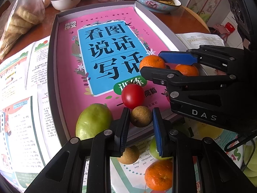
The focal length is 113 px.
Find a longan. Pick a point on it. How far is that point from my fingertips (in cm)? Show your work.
Where the fingertips would meet: at (142, 111), depth ≈ 13.1 cm
Longan: at (140, 116), depth ≈ 10.8 cm
Forward = object depth - fingertip depth = 10.8 - 13.1 = -2.3 cm
Right of the fingertips ≈ -0.1 cm
Down from the fingertips ≈ -0.1 cm
Total distance = sqrt(forward^2 + right^2 + down^2) = sqrt((-2.3)^2 + (-0.1)^2 + (-0.1)^2) = 2.3 cm
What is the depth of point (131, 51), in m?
0.19
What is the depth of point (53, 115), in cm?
8.9
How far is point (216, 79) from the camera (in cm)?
8.3
